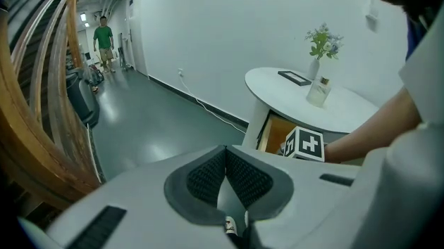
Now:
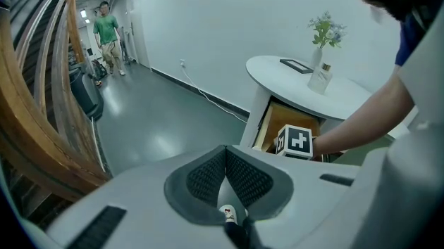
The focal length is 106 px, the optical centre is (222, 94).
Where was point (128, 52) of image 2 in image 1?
[126, 58]
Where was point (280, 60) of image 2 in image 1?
[278, 72]
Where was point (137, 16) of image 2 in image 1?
[136, 23]
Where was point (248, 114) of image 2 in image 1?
[247, 124]
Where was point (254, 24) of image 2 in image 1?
[253, 36]
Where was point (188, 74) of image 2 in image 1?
[186, 83]
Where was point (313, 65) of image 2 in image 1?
[311, 76]
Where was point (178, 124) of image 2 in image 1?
[175, 133]
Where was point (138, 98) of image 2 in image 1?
[135, 106]
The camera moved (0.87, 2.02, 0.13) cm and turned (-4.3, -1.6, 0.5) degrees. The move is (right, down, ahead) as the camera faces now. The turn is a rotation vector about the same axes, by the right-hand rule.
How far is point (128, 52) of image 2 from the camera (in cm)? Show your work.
Match in image 1: (126, 58)
Lens distortion: too large to triangulate
Estimated depth ~ 226.2 cm
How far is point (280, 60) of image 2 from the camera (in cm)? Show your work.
Match in image 1: (278, 72)
Lens distortion: too large to triangulate
Estimated depth ~ 51.7 cm
